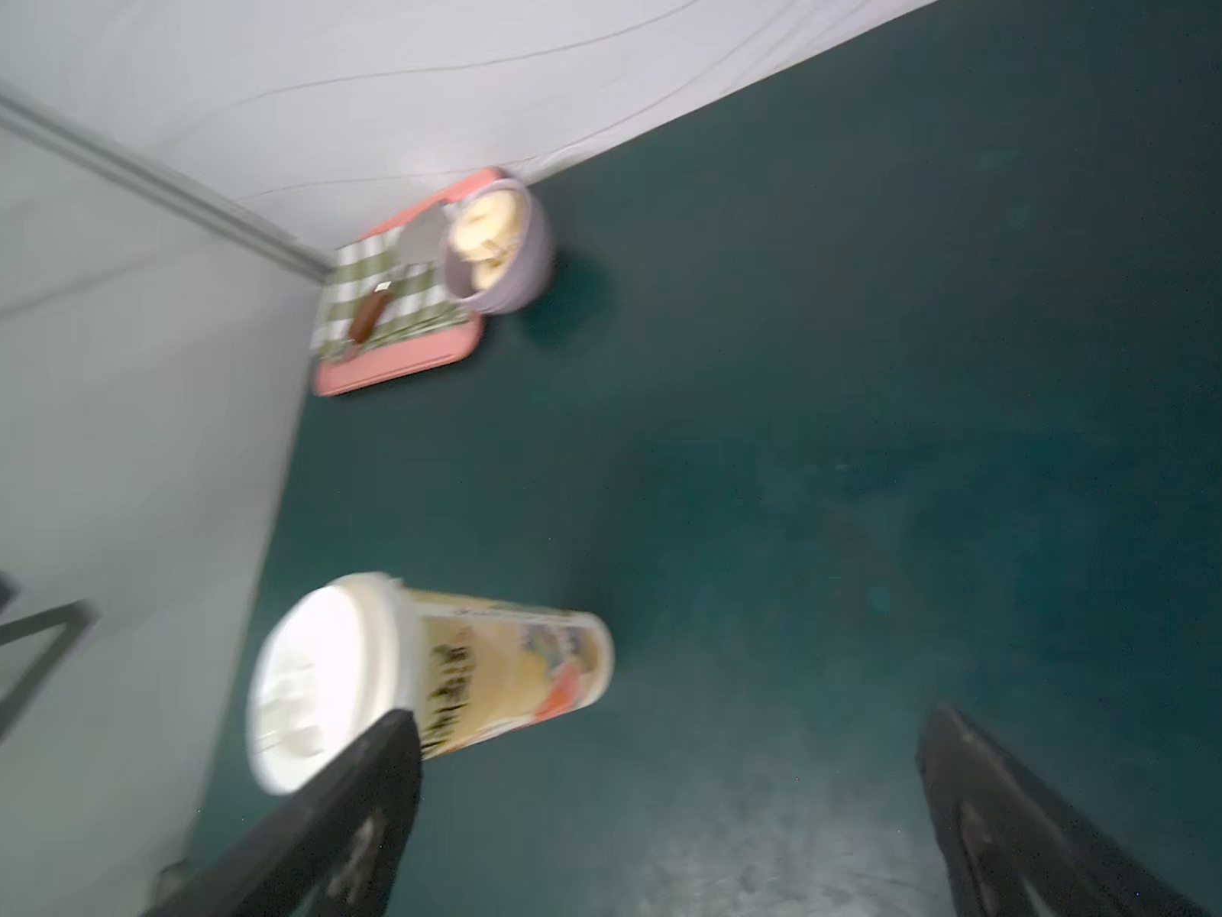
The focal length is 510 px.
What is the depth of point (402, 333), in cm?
60.5
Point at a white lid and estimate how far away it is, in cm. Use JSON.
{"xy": [337, 670], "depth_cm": 22.4}
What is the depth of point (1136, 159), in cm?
28.3
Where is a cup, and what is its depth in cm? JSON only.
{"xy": [485, 666], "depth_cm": 25.8}
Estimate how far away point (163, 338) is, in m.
0.619
